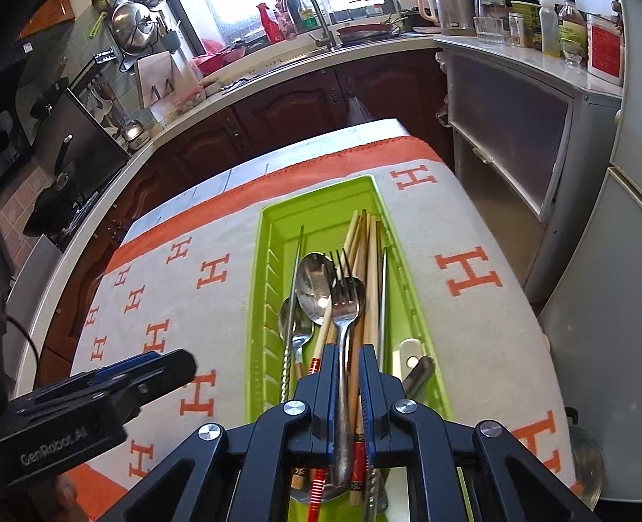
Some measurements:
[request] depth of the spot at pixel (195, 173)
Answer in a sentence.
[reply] The depth is 99.3 cm.
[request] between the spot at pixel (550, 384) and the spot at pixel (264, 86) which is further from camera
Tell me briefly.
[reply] Looks like the spot at pixel (264, 86).
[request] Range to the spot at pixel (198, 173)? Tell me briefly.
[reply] Around 99.6 cm.
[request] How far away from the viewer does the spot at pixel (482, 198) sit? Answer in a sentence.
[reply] It's roughly 79.5 cm from the lens.
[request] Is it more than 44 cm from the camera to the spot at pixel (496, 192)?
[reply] Yes
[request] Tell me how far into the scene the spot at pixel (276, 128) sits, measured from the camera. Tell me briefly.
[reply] Roughly 89.8 cm from the viewpoint.
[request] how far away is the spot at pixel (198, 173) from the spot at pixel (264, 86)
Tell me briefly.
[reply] Best guess: 43.4 cm.
